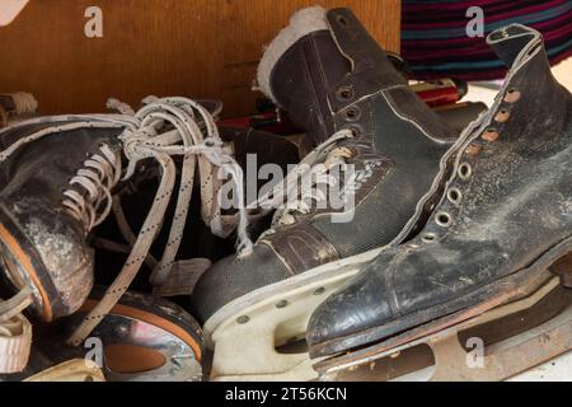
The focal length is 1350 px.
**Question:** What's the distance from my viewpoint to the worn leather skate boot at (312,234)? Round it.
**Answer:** About 100 cm.

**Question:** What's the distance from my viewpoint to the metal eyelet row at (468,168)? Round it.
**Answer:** About 99 cm.

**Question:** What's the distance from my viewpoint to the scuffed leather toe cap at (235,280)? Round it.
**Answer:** About 99 cm.

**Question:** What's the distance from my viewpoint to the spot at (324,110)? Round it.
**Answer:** About 111 cm.

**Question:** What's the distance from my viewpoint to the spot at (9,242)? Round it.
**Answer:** About 89 cm.

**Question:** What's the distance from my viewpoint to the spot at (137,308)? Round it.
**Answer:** About 96 cm.

